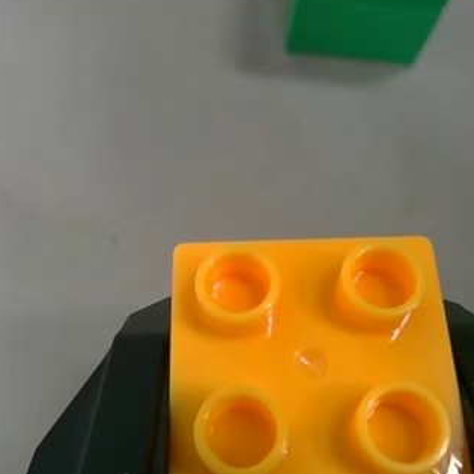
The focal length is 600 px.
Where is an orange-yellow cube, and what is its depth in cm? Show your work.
Position in the image: (313, 384)
Edge pixels: (170, 382), (454, 374)
Size in the image = √((454 - 170)² + (382 - 374)²) = 284 px
True size ≈ 3.4 cm
Depth = focal length × true size / size in the image = 600 × 3.4 / 284 = 7.2 cm
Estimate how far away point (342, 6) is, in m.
0.14
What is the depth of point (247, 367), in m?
0.07
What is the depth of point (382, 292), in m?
0.08
